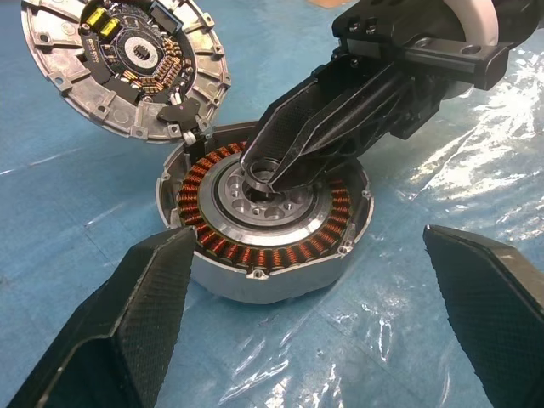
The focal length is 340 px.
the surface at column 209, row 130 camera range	0.16 m
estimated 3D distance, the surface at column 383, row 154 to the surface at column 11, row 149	0.23 m
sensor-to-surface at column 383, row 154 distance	0.22 m
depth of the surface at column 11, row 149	0.19 m
